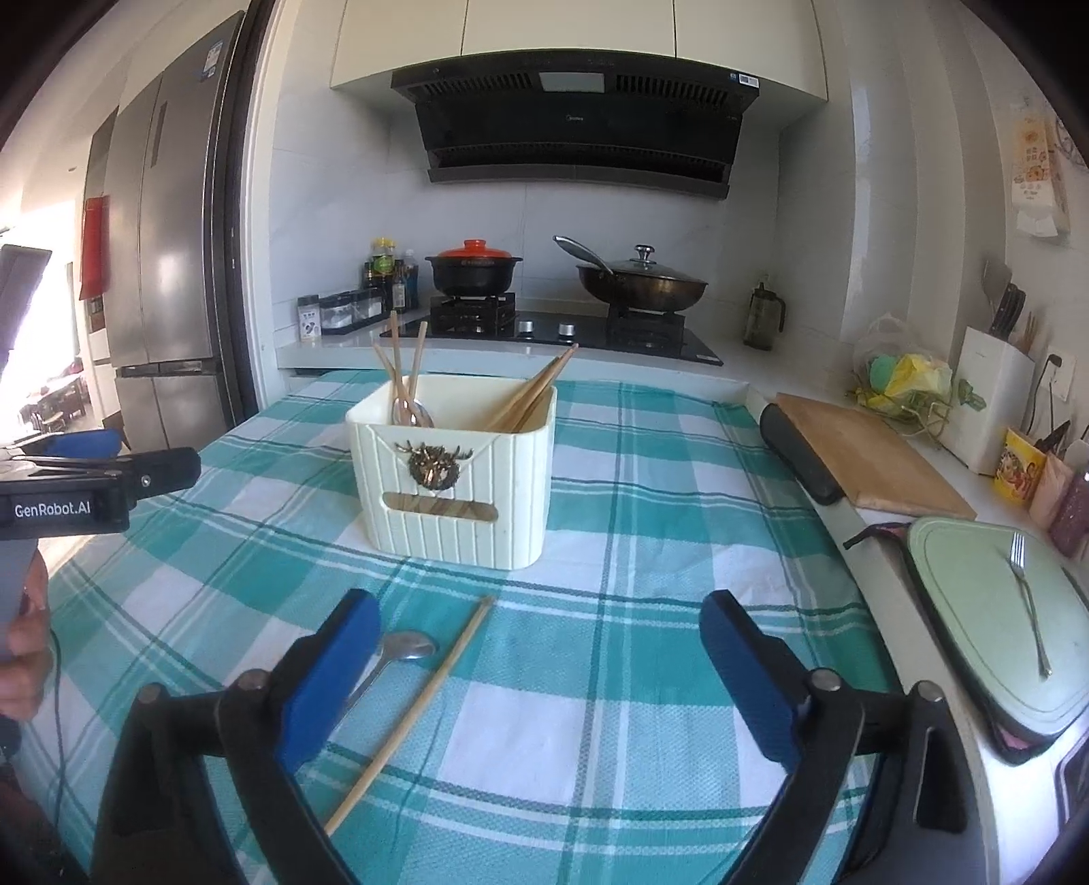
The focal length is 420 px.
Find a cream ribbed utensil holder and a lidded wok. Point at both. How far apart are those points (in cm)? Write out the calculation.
Cream ribbed utensil holder: at (453, 477), depth ~ 30.0 cm
Lidded wok: at (640, 283), depth ~ 81.4 cm
Offset in the image plane ~ 49.3 cm
Depth offset = 81.4 - 30.0 = 51.4 cm
Straight-line distance = sqrt(offset in the image plane**2 + depth offset**2) = sqrt(49.3**2 + 51.4**2) = 71.2 cm
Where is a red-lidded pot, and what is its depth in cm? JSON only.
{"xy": [475, 269], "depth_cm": 91.6}
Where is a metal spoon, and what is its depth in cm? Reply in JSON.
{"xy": [402, 651], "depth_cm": 24.6}
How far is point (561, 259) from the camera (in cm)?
117.3
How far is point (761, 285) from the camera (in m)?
0.987
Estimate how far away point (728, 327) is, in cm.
116.3
